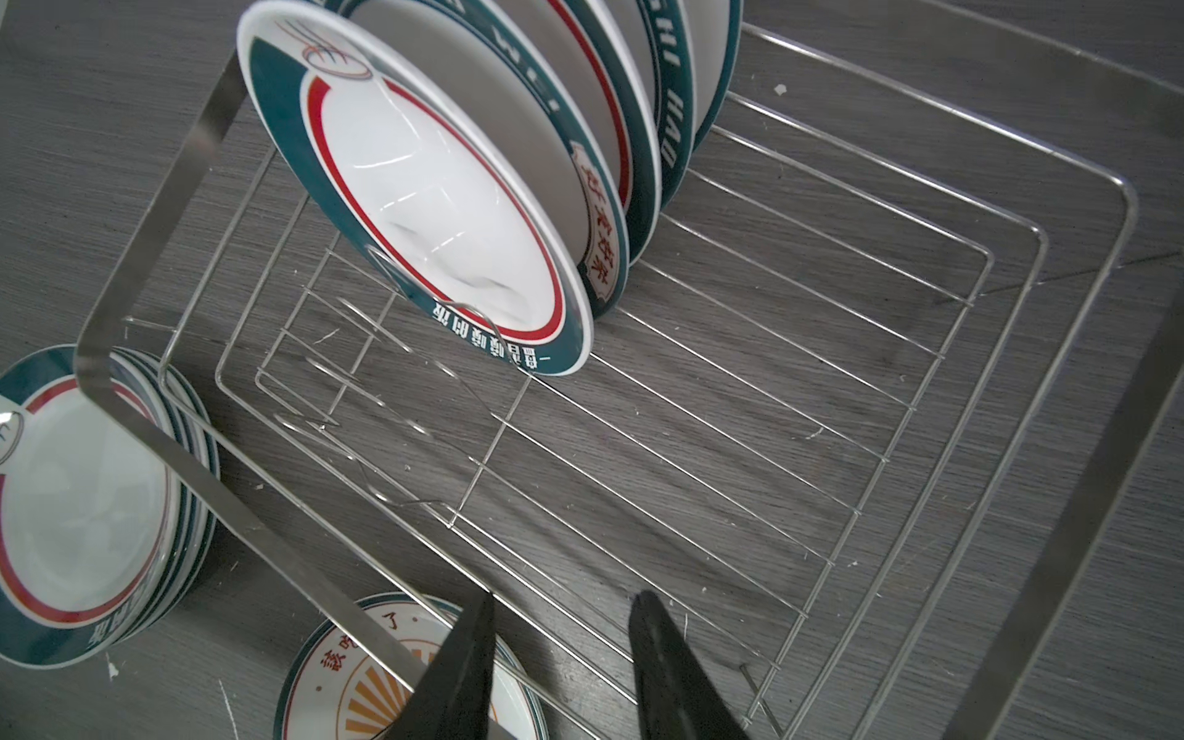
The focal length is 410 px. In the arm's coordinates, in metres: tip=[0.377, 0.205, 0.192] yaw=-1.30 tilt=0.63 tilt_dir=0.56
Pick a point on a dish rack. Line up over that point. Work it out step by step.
Dish rack: pixel (721, 473)
Where the gripper would land: (618, 495)
Gap right in the image ≈ 0.065 m
Gap up in the image ≈ 0.013 m
Image right, in the arm's axes = (cos(yaw), sin(yaw)) = (cos(-1.30), sin(-1.30)) = (0.267, -0.964)
Image up, in the arm's axes = (-sin(yaw), cos(yaw)) = (0.964, 0.267)
Move = gap right × image right + gap up × image up = 0.065 × (0.267, -0.964) + 0.013 × (0.964, 0.267) = (0.030, -0.059) m
Goal = tip + move = (0.377, 0.205) + (0.030, -0.059) = (0.407, 0.146) m
Length of the move = √(0.030² + (-0.059)²) = 0.066 m
Lined up before moving (within 0.02 m)? 0.066 ≥ 0.02, so no
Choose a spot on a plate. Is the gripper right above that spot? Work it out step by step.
Plate: pixel (392, 160)
Where the gripper would land: (618, 495)
Gap right in the image ≈ -0.087 m
Gap up in the image ≈ 0.149 m
Image right, in the arm's axes = (cos(yaw), sin(yaw)) = (cos(-1.30), sin(-1.30)) = (0.267, -0.964)
Image up, in the arm's axes = (-sin(yaw), cos(yaw)) = (0.964, 0.267)
Move = gap right × image right + gap up × image up = -0.087 × (0.267, -0.964) + 0.149 × (0.964, 0.267) = (0.120, 0.124) m
Goal = tip + move = (0.377, 0.205) + (0.120, 0.124) = (0.497, 0.329) m
Length of the move = √(0.120² + 0.124²) = 0.173 m
Lined up (within 0.02 m)? 0.173 ≥ 0.02, so no
